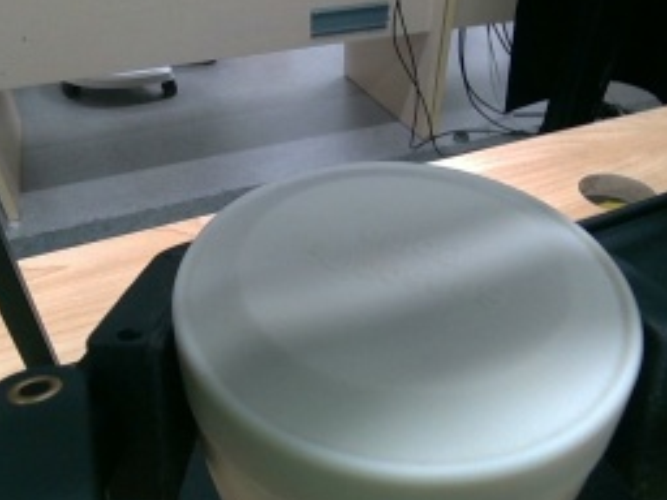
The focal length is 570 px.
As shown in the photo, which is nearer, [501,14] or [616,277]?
[616,277]

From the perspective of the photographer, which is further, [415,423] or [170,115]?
[170,115]

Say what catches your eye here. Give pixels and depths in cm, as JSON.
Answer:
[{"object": "lid", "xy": [405, 311], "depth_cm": 7.3}]

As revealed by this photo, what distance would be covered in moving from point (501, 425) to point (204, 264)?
0.141 feet

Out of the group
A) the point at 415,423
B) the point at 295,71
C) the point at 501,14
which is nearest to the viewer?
the point at 415,423

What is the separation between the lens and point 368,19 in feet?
5.318

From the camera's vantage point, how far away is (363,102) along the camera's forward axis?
224.9 cm

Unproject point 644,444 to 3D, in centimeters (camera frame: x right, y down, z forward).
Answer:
(4.2, 2.6, 7.7)

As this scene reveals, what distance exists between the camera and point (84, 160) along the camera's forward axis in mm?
1845

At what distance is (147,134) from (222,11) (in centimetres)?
68.7

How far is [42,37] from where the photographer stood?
1368mm

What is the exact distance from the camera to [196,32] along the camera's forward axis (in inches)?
58.04

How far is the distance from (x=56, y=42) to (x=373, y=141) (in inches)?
40.87

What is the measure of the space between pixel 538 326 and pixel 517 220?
2.1 centimetres

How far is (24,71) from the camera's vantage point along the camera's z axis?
1.398 m

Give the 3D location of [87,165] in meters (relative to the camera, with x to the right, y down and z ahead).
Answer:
(-0.801, -0.276, 1.816)

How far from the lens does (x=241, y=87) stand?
2.360 meters

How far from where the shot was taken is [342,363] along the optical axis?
0.066 meters
